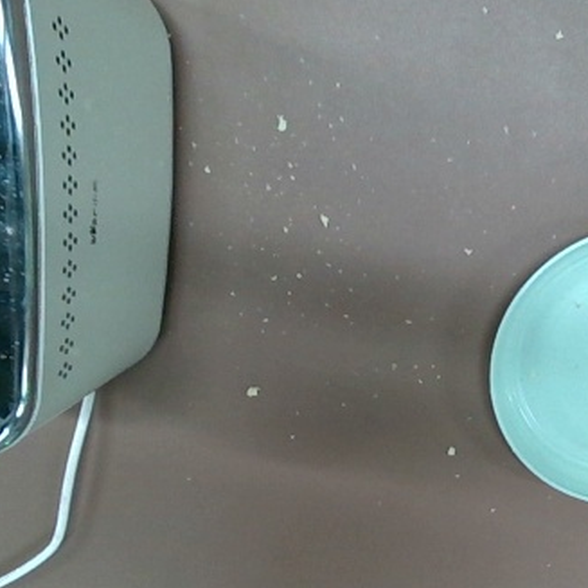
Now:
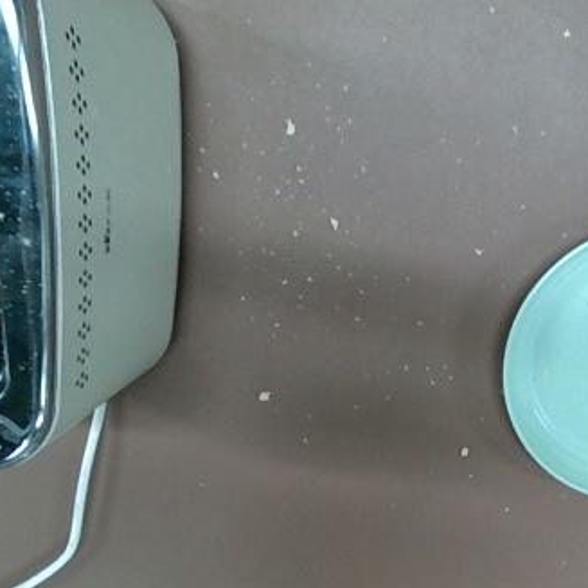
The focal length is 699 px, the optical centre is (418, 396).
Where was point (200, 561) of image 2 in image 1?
[186, 556]
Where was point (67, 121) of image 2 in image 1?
[53, 111]
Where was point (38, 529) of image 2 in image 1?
[24, 519]
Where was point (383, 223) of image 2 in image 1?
[374, 221]
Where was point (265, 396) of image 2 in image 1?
[253, 391]
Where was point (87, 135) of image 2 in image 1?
[73, 126]
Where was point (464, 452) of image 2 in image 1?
[451, 451]
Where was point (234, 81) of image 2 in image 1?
[227, 77]
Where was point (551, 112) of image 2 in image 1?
[542, 113]
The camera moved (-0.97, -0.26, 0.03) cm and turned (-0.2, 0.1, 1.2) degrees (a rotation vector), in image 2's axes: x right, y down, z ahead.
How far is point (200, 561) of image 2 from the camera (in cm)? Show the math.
Match in image 1: (186, 556)
Lens distortion: small
Corrected for the turn = (186, 556) rotated by (0.2, -0.1, -1.2) degrees = (188, 558)
Shift in x = 188 - 200 = -12 px
Pixels from centre = 188 - 418 = -230 px
Depth = (focal length · move right - pixels from centre · move ahead) / shift = (699 · (-0.97) - (-230) · 0.03) / (-12) = (-678.03 - (-6.9)) / (-12) = -671.13 / (-12) = 55.9 cm
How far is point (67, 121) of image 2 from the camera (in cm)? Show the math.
Match in image 1: (53, 111)
Lens distortion: small
Corrected for the turn = (53, 111) rotated by (0.2, -0.1, -1.2) degrees = (45, 116)
Shift in x = 45 - 67 = -22 px
Pixels from centre = 45 - 418 = -373 px
Depth = (focal length · move right - pixels from centre · move ahead) / shift = (699 · (-0.97) - (-373) · 0.03) / (-22) = (-678.03 - (-11.19)) / (-22) = -666.84 / (-22) = 30.3 cm
